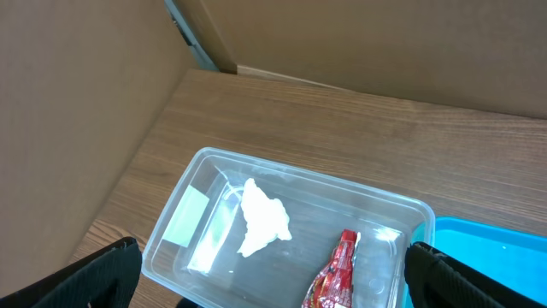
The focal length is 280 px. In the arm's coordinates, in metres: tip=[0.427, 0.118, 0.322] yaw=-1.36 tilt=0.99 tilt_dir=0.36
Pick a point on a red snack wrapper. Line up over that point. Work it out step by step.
Red snack wrapper: pixel (331, 287)
Spot straight below the gripper: (321, 296)
Gap right in the image ≈ 0.012 m
Gap up in the image ≈ 0.010 m
Image right, in the arm's axes = (cos(yaw), sin(yaw)) = (cos(-1.36), sin(-1.36)) = (0.209, -0.978)
Image up, in the arm's axes = (-sin(yaw), cos(yaw)) = (0.978, 0.209)
Move = gap right · image right + gap up · image up = 0.012 · (0.209, -0.978) + 0.010 · (0.978, 0.209) = (0.012, -0.010) m
Target = tip + move = (0.427, 0.118) + (0.012, -0.010) = (0.439, 0.108) m
Length of the move = √(0.012² + (-0.010)²) = 0.016 m
Lined up to begin with (within 0.02 m)? 0.016 < 0.02, so yes
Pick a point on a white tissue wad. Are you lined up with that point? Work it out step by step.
White tissue wad: pixel (265, 214)
Spot straight below the gripper: (321, 296)
Gap right in the image ≈ -0.071 m
Gap up in the image ≈ 0.103 m
Image right, in the arm's axes = (cos(yaw), sin(yaw)) = (cos(-1.36), sin(-1.36)) = (0.209, -0.978)
Image up, in the arm's axes = (-sin(yaw), cos(yaw)) = (0.978, 0.209)
Move = gap right · image right + gap up · image up = -0.071 · (0.209, -0.978) + 0.103 · (0.978, 0.209) = (0.086, 0.091) m
Target = tip + move = (0.427, 0.118) + (0.086, 0.091) = (0.513, 0.209) m
Length of the move = √(0.086² + 0.091²) = 0.125 m
Lined up (within 0.02 m)? 0.125 ≥ 0.02, so no
